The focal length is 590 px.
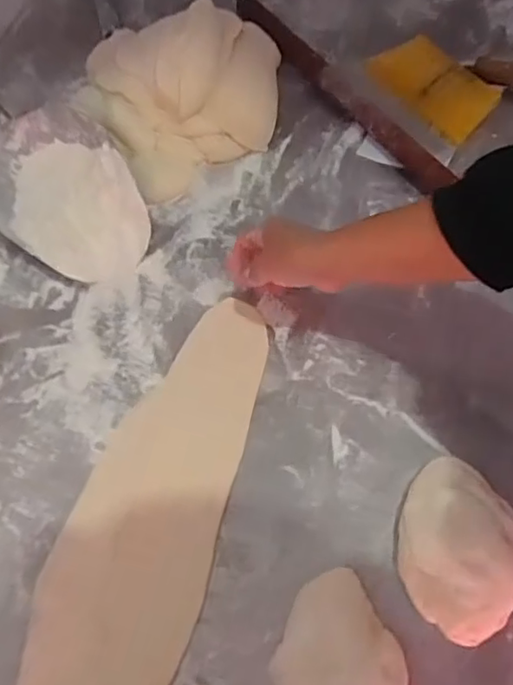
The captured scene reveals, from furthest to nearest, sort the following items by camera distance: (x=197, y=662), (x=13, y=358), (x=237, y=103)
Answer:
(x=237, y=103) > (x=13, y=358) > (x=197, y=662)

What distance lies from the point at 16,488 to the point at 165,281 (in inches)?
8.95

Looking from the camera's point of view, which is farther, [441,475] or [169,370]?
[169,370]

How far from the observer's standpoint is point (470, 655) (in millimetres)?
431

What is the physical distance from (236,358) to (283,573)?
0.190m

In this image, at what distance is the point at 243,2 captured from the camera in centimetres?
80.5

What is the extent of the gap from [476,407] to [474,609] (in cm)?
17.2

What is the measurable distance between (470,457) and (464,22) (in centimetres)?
63.2

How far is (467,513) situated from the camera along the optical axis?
0.443 metres

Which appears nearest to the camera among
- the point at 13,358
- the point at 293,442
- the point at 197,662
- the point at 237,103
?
the point at 197,662

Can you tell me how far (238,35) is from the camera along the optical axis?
672mm

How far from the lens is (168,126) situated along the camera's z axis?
2.157 ft

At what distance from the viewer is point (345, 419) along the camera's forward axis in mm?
524

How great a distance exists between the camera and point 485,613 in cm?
42.0

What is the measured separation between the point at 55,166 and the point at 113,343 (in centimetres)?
23.3

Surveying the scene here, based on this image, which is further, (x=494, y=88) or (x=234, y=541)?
(x=494, y=88)

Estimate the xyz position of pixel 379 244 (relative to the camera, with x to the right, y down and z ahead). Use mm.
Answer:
(95, -76, 438)

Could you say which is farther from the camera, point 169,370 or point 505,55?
point 505,55

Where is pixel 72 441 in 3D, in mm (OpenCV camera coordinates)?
(-156, 83, 533)

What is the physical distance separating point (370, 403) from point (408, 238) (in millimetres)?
169

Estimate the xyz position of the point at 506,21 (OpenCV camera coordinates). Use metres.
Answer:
(0.359, -0.460, 0.773)

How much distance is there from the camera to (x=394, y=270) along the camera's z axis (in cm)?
44.2

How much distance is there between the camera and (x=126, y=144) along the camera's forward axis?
66.7 centimetres
